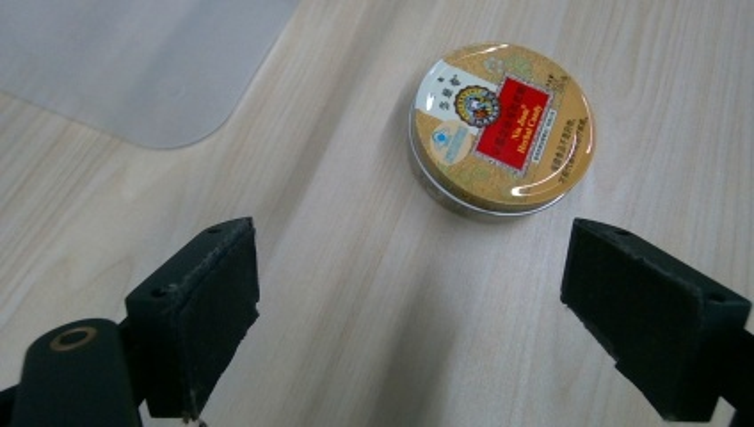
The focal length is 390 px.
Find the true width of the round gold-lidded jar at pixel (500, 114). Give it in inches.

around 2.8 in

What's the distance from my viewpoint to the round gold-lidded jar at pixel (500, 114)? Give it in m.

around 0.147 m

